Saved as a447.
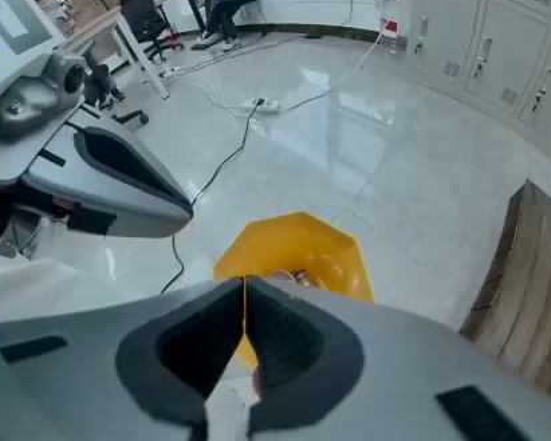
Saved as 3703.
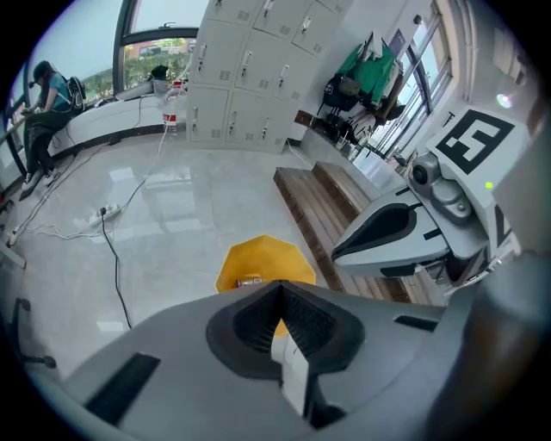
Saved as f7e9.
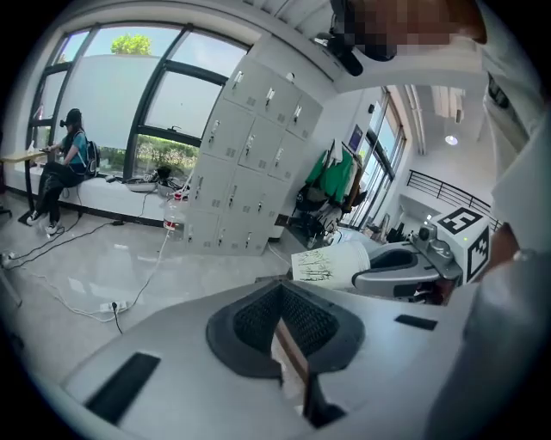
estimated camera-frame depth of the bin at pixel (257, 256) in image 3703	42 centimeters
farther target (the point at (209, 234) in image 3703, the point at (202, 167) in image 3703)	the point at (202, 167) in image 3703
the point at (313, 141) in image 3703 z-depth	144 centimeters
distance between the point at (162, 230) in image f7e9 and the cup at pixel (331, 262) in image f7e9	183 centimeters
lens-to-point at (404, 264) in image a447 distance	54 centimeters
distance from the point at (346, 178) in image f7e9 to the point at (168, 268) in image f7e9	236 centimeters
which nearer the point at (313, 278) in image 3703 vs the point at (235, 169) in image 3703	the point at (313, 278) in image 3703
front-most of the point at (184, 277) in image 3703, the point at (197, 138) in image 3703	the point at (184, 277) in image 3703
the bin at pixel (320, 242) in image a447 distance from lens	37 centimeters
